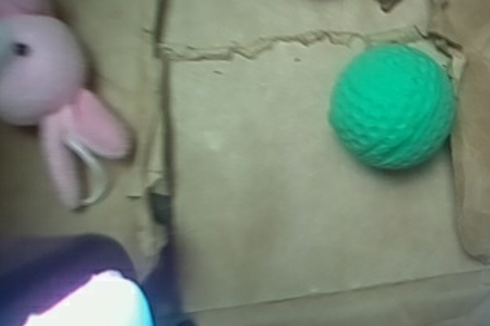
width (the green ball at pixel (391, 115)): 38 millimetres
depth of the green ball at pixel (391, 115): 153 millimetres
